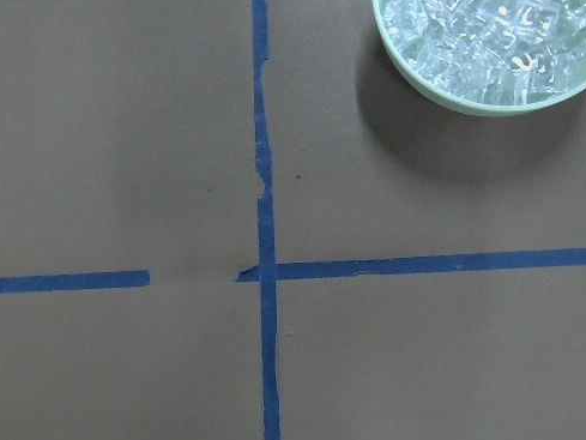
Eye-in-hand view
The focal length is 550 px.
(1) What distance separates the point at <315, 208> from the camera?
Solution: 33.5 centimeters
(2) distance the point at <259, 182> and the point at <146, 373>
Solution: 13.4 centimeters
(3) What's the depth of the point at <146, 373> in this frame?
Solution: 33.1 centimeters
(4) What's the range from the camera to the point at <247, 170>?
Solution: 34.2 centimeters
(5) So how far is the point at <303, 96> from the point at <315, 208>?
Solution: 7.0 centimeters
